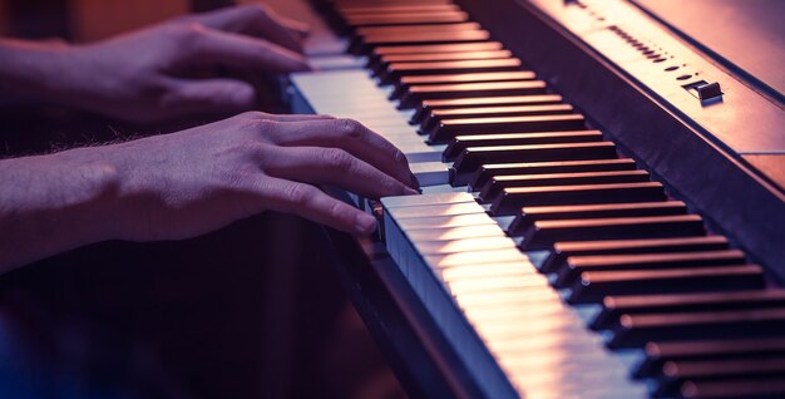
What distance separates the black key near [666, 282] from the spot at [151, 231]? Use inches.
11.7 in

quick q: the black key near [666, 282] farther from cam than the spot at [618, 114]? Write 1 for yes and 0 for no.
0

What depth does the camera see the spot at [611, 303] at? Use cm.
70.8 cm

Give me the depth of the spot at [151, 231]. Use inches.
34.0 in

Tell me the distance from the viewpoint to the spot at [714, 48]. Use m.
0.902 m

